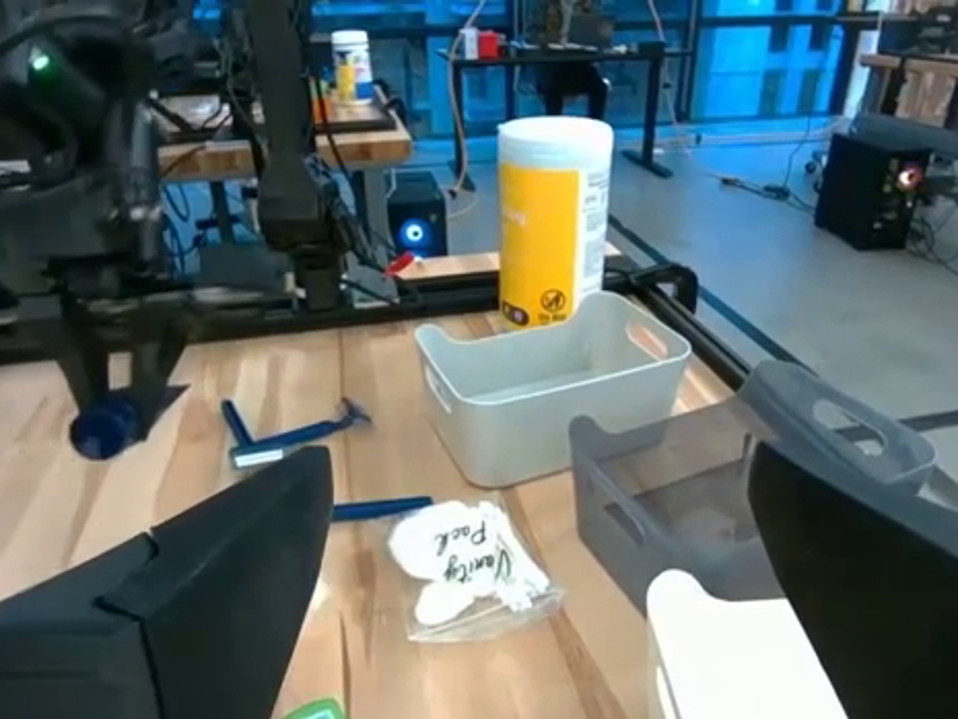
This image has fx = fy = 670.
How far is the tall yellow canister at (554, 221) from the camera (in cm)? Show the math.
Physical span ≈ 9.8 cm
Opposite edges: (503, 221), (606, 221)
Apparent span = 606 - 503 = 103 px
Depth = focal length × physical span / apparent span = 670 × 9.8 / 103 = 63.7 cm
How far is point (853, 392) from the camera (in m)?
2.231
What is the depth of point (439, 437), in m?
0.559
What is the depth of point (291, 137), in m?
0.632
